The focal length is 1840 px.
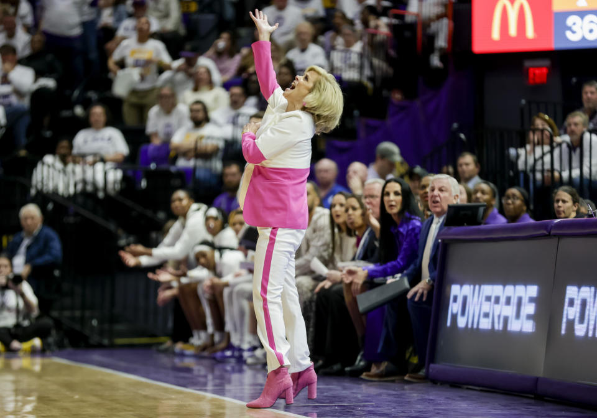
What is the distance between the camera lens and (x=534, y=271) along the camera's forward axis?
460 inches

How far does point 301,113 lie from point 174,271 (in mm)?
9929

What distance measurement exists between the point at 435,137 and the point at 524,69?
1743mm

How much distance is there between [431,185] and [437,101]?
10.5 metres

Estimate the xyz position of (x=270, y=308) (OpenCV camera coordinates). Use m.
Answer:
(-0.17, 0.58, 10.74)

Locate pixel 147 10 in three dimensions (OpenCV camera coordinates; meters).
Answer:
(-2.82, -3.70, 34.34)

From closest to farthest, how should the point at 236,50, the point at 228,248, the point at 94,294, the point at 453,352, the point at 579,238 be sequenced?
the point at 579,238 < the point at 453,352 < the point at 228,248 < the point at 94,294 < the point at 236,50

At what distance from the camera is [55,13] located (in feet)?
111

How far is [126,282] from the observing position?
25266 mm

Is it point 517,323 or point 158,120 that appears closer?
point 517,323

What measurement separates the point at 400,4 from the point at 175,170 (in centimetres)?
623

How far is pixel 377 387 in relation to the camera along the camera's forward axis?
13.5 meters

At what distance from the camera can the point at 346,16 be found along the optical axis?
29.9 m

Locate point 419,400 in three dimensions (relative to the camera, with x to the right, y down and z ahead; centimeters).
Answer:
(76, 121, 1161)

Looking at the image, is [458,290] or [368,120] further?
[368,120]

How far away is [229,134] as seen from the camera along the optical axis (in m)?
26.8

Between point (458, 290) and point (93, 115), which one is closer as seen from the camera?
point (458, 290)

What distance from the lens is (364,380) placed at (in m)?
14.5

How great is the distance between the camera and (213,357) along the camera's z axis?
63.8 feet

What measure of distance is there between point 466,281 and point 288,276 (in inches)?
85.9

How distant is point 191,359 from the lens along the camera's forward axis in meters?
19.0

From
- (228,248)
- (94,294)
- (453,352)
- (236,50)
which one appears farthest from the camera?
(236,50)

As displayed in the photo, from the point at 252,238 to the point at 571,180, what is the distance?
10.6 feet
